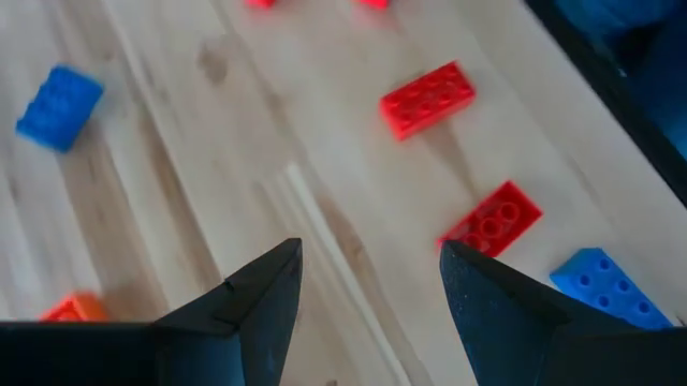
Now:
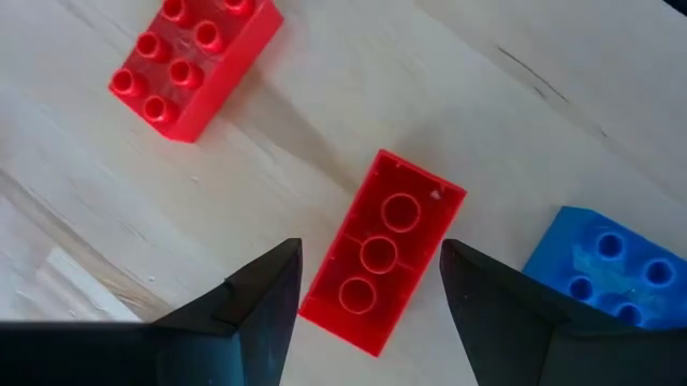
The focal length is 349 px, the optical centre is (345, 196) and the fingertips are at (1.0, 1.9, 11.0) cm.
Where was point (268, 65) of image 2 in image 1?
[455, 119]
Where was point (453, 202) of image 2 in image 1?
[535, 215]
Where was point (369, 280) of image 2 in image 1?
[483, 238]
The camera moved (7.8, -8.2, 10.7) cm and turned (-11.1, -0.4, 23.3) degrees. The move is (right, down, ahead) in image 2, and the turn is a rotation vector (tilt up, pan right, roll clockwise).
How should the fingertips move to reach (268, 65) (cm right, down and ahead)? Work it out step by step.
In image 1: (455, 119)
Lens distortion: small
Without the rotation = (455, 119) rotated by (11.1, 0.4, -23.3) degrees = (409, 3)
Shift in x = 409 - 268 = 141 px
Pixels from centre = 409 - 345 = 64 px
Depth = (focal length · move right - pixels from centre · move ahead) / shift = (349 · 7.8 - 64 · 10.7) / 141 = (2722.2 - 684.8) / 141 = 2037.4 / 141 = 14.4 cm
Right of the camera = (x - centre x) · depth / focal length = (268 - 345) · 14.4 / 349 = -3.2 cm
Down from the camera = (y - centre y) · depth / focal length = (65 - 196) · 14.4 / 349 = -5.4 cm
From the fingertips = (right, down, depth) - fingertips = (-3.2, -5.4, 14.4) - (1.0, 1.9, 11.0) = (-4.2, -7.3, 3.4) cm
Between the fingers? no
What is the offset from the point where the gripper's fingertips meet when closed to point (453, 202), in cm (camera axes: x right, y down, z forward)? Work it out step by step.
In image 1: (535, 215)
Lens distortion: small
Without the rotation = (535, 215) rotated by (11.1, 0.4, -23.3) degrees = (522, 68)
Shift in y = 68 - 202 = -134 px
Pixels from centre = 68 - 196 = -128 px
Depth = (focal length · move down - pixels from centre · move ahead) / shift = (349 · (-8.2) - (-128) · 10.7) / (-134) = (-2861.8 - (-1369.6)) / (-134) = -1492.2 / (-134) = 11.1 cm
Right of the camera = (x - centre x) · depth / focal length = (453 - 345) · 11.1 / 349 = 3.4 cm
Down from the camera = (y - centre y) · depth / focal length = (202 - 196) · 11.1 / 349 = 0.2 cm
From the fingertips = (right, down, depth) - fingertips = (3.4, 0.2, 11.1) - (1.0, 1.9, 11.0) = (2.4, -1.7, 0.1) cm
Between the fingers? maybe
